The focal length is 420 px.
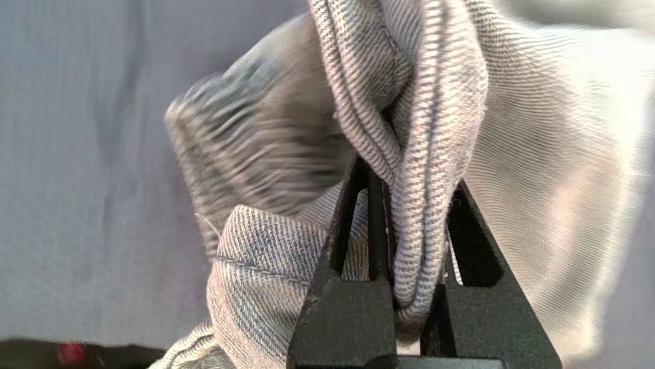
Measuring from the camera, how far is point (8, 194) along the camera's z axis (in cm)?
22.8

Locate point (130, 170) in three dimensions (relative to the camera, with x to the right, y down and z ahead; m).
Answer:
(-0.105, -0.008, 0.234)

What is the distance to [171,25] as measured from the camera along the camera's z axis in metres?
0.225

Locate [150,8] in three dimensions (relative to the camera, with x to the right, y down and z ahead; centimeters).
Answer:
(-9.2, -9.2, 22.2)

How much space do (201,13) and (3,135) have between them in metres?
0.116

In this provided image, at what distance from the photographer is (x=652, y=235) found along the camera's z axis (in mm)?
311

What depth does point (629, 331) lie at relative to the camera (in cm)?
32.0

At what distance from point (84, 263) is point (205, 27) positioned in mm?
144

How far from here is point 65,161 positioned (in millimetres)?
228

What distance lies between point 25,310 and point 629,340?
422 mm

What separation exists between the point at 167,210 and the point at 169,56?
8.3 centimetres

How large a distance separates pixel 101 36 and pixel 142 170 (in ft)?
0.233

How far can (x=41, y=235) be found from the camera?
0.769ft

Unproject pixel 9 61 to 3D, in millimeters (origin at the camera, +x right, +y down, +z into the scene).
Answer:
(-156, -61, 216)

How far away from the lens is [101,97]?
0.739ft

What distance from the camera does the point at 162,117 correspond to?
0.759 feet

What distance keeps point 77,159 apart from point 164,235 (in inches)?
2.32

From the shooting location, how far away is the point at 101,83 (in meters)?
0.224
